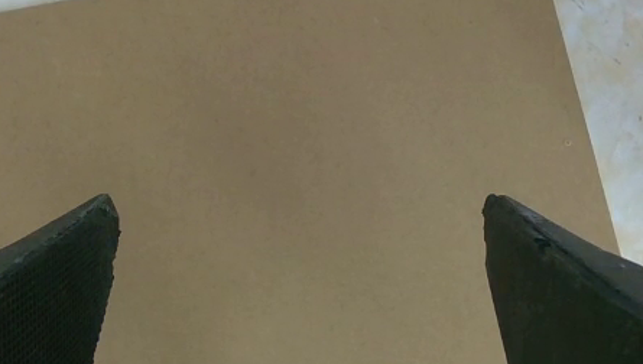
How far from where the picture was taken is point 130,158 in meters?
0.309

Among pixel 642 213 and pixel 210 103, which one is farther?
pixel 642 213

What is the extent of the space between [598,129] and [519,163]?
0.173ft

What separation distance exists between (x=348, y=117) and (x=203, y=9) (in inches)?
3.74

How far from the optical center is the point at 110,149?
0.307 meters

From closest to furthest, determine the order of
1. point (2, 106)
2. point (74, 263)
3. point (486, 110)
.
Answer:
point (74, 263), point (2, 106), point (486, 110)

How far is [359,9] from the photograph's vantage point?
1.087ft

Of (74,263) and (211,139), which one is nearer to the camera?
(74,263)

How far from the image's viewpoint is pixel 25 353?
0.324ft

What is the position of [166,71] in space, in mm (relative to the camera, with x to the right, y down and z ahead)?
(-79, -57, 313)

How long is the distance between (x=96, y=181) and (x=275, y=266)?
0.099 m

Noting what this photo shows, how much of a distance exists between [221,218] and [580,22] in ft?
0.754

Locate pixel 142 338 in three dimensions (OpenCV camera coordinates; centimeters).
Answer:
(-8.8, 7.6, 30.8)

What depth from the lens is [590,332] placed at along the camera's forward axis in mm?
98

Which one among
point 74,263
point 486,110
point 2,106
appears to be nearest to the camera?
point 74,263

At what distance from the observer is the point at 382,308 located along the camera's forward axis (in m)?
0.330

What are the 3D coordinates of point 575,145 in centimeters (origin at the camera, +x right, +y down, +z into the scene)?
(14.1, -2.1, 35.1)

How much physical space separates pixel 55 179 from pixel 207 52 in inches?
3.86

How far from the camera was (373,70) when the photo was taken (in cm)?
33.2

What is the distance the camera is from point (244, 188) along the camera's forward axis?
31.8cm

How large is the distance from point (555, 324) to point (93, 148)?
0.826ft

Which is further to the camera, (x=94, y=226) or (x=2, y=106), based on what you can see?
(x=2, y=106)

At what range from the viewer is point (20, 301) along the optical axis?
3.79 inches
